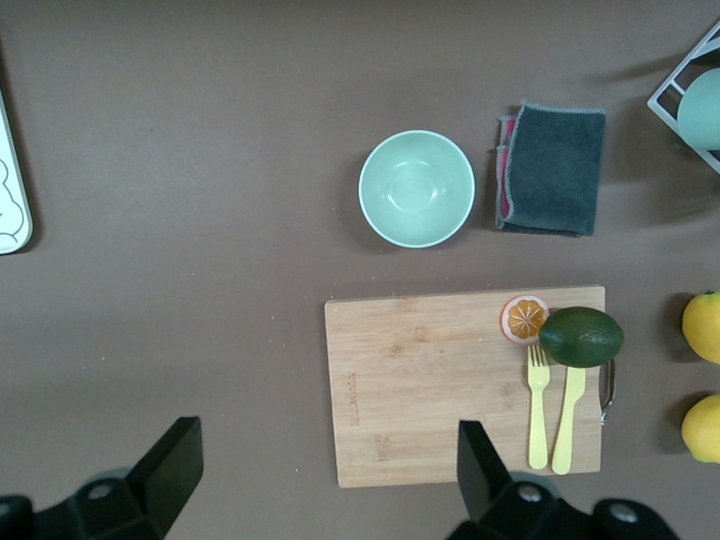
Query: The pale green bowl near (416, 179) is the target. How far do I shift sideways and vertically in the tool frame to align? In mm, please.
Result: right by 74 mm / up by 125 mm
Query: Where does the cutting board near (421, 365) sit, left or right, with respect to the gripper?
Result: right
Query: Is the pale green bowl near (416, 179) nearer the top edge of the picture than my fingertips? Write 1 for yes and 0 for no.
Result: 1
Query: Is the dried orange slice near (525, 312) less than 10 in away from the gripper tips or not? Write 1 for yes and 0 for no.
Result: 0
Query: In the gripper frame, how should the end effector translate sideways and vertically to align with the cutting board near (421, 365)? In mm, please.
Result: right by 83 mm / down by 91 mm
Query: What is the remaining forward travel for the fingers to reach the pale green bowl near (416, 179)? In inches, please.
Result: 13.3 in
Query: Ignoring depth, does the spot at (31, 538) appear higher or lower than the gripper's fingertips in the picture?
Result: lower
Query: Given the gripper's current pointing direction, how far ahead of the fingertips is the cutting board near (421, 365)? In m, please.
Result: 0.344 m
